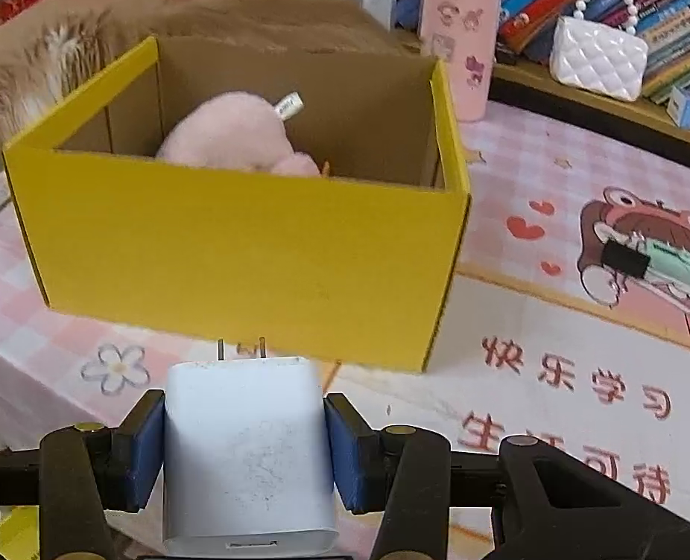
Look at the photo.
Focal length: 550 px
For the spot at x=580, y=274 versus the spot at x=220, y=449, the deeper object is the spot at x=580, y=274.
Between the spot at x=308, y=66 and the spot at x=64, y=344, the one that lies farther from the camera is the spot at x=308, y=66.
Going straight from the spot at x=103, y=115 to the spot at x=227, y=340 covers 181 millimetres.
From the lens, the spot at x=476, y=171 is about 510 millimetres away.
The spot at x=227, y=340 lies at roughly 313 millimetres from the camera.
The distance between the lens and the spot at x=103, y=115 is 346 millimetres.
